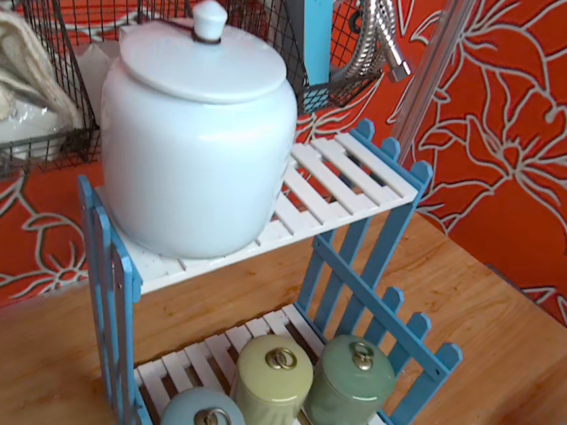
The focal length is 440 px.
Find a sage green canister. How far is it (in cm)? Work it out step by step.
Location: (351, 389)
Edge pixels: (317, 371), (380, 407)
Span in the image = √((380 − 317)² + (407 − 371)²) = 73 px
True span ≈ 7.2 cm
Depth = focal length × true span / span in the image = 440 × 7.2 / 73 = 43.4 cm
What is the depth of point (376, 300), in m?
0.495
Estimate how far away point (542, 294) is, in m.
0.799
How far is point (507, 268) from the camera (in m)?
0.839
